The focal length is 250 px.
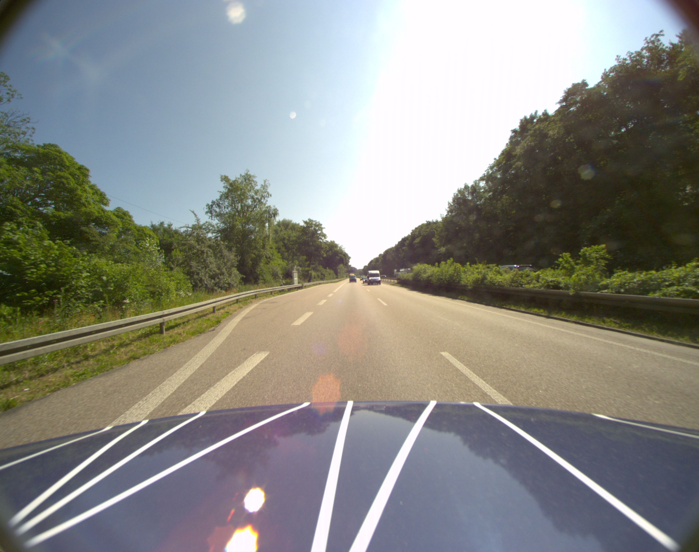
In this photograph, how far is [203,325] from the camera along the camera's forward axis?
29.0ft

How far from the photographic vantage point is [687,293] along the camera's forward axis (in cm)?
539

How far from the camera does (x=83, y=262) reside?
722cm

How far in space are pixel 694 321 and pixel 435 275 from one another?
14296 mm

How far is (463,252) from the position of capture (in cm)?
5297

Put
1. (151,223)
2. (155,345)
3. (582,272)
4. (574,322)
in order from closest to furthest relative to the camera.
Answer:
1. (155,345)
2. (574,322)
3. (582,272)
4. (151,223)

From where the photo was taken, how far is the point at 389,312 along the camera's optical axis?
11.0m

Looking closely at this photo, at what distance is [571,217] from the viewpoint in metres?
26.6

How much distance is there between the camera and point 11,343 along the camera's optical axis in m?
4.64

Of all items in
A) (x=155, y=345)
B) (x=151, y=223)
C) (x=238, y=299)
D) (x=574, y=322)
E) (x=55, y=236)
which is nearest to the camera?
(x=155, y=345)

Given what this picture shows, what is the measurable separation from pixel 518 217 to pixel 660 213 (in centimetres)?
1821

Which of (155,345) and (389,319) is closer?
(155,345)

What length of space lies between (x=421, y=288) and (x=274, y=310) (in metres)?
15.9

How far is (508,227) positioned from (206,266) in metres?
42.1

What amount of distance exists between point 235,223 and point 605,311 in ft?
78.8

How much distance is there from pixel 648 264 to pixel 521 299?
17902 mm

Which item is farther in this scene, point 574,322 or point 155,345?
point 574,322

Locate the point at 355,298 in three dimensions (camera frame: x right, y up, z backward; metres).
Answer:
(0.34, -1.44, -17.87)

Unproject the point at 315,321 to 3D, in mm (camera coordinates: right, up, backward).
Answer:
(-1355, -1619, -9342)

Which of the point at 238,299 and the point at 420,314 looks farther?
the point at 238,299

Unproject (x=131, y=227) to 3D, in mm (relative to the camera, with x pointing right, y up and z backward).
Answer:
(-20024, 4698, -22365)

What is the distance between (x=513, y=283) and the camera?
10893 mm

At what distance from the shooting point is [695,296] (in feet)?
17.1
